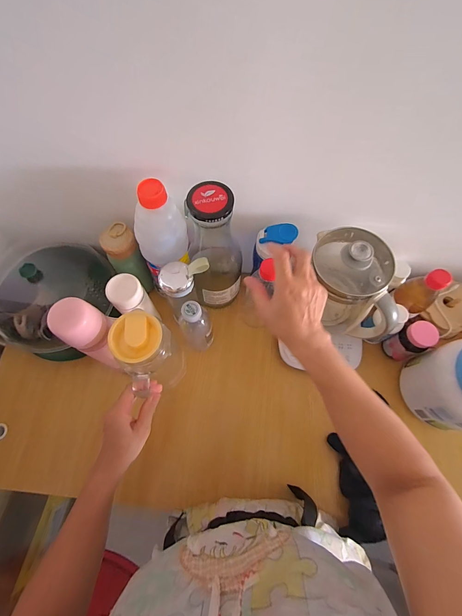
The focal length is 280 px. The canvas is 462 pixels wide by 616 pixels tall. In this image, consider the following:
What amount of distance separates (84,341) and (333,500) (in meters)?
0.486

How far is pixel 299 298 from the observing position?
34.8 centimetres

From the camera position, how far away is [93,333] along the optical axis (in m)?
0.389

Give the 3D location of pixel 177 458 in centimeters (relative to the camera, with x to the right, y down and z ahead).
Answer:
(-10.3, 28.7, 53.0)

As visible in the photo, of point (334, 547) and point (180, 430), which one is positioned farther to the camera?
point (180, 430)

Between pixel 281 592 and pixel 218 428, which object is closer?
pixel 281 592

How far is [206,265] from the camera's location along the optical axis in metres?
0.460

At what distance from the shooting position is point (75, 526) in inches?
13.80

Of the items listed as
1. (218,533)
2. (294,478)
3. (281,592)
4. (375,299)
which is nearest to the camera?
(281,592)

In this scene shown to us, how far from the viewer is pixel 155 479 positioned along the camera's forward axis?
51.4 cm

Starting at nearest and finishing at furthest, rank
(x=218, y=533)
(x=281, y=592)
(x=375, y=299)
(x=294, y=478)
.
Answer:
(x=281, y=592) < (x=218, y=533) < (x=375, y=299) < (x=294, y=478)

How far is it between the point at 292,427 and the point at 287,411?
0.094ft

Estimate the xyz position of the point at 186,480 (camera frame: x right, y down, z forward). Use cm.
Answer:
(-8.3, 32.0, 51.6)

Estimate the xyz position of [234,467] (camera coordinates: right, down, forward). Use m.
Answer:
(0.005, 0.297, 0.522)

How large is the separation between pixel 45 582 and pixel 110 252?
1.496 feet

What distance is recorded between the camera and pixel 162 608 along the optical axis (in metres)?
0.227

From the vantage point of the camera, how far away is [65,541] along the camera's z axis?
342mm

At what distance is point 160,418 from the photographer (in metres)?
0.549

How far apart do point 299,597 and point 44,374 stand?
58.2 centimetres

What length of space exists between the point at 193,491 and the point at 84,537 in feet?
0.670

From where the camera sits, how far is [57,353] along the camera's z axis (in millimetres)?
571

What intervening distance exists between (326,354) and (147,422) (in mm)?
266

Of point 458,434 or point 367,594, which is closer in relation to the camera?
point 367,594
